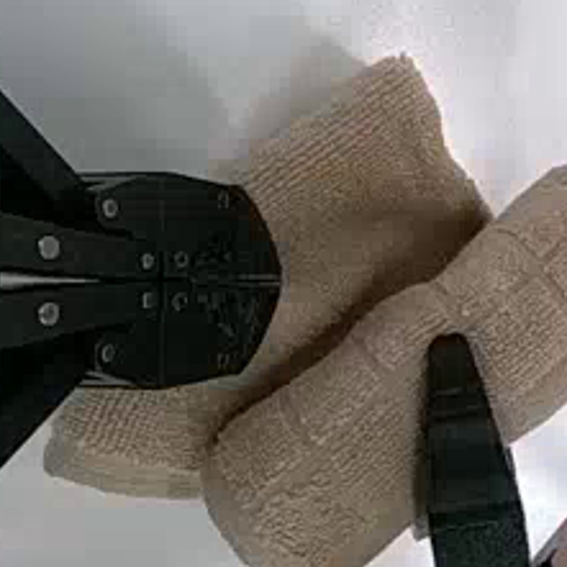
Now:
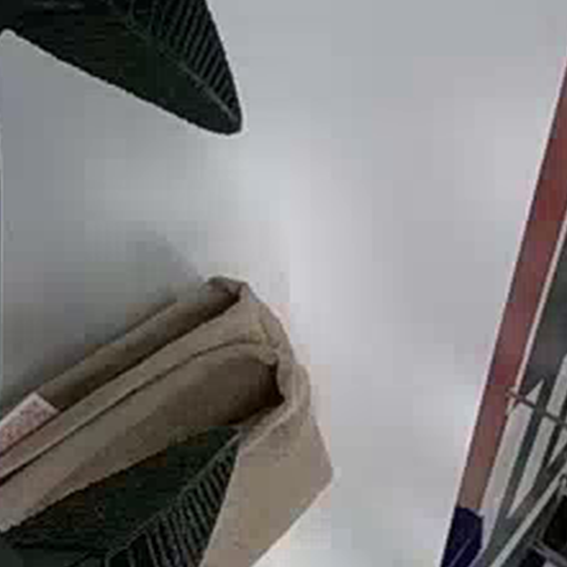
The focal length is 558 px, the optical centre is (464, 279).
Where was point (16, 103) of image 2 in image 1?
out of view
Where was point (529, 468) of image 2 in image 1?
out of view
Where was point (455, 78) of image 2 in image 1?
out of view
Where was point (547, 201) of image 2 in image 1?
out of view
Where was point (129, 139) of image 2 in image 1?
out of view
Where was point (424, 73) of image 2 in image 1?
out of view
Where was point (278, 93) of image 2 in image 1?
out of view
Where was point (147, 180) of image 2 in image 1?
out of view
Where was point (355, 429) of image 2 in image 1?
out of view
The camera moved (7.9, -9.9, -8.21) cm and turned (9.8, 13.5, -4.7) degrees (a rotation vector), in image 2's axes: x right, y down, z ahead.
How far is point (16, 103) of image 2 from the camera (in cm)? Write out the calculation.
In image 1: out of view, so can't triangulate
Depth ≈ 18.2 cm
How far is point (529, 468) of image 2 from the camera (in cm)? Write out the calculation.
In image 1: out of view, so can't triangulate
Depth ≈ 547.4 cm
